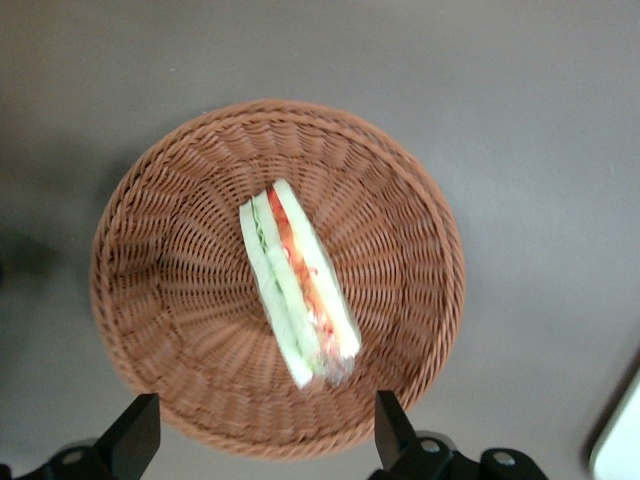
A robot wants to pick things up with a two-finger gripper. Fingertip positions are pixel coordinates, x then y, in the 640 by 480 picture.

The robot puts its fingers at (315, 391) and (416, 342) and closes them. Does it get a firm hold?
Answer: No

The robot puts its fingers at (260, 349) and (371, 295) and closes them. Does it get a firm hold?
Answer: Yes

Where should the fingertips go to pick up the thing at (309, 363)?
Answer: [[262, 324], [350, 288]]

